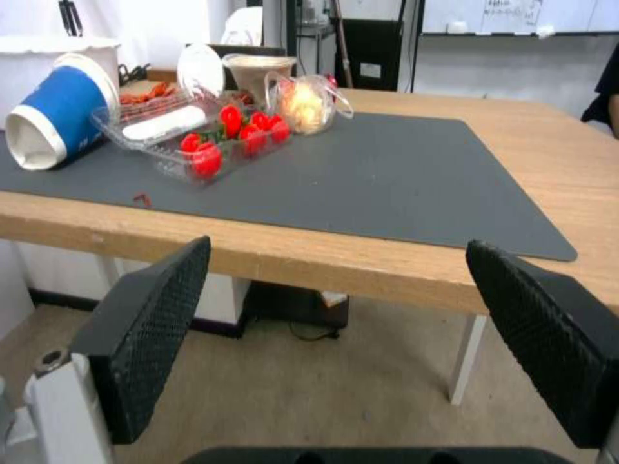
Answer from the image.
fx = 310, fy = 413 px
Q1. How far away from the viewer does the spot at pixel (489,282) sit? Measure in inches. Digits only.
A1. 4.2

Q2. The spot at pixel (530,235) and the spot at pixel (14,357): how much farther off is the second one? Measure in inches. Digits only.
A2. 33.6

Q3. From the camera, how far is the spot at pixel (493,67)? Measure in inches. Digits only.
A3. 99.2

